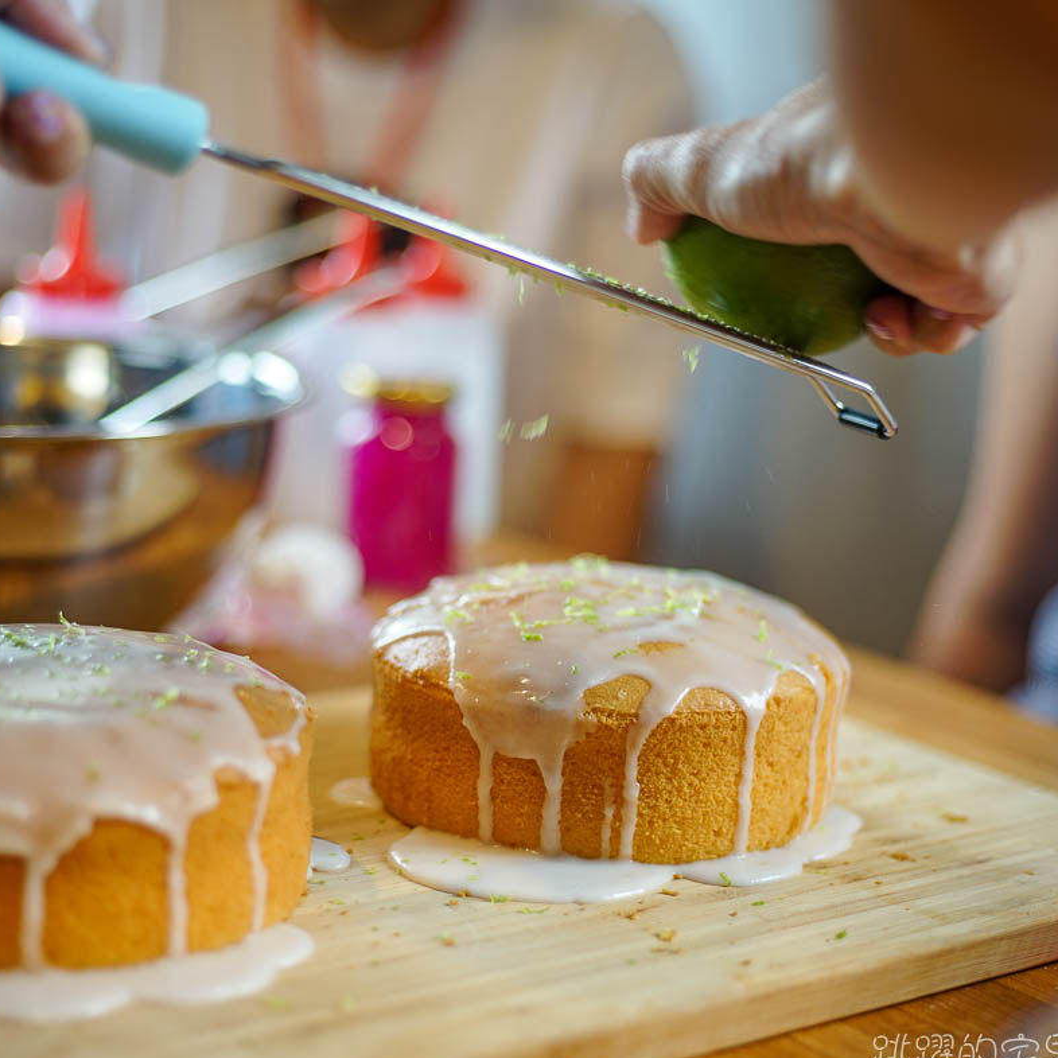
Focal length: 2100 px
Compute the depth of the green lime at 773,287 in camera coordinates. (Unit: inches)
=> around 25.3in
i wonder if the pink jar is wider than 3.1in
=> no
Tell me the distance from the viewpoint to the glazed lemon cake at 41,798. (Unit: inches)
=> around 22.6in
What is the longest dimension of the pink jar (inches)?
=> around 4.1in
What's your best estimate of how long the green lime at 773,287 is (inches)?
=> around 2.5in
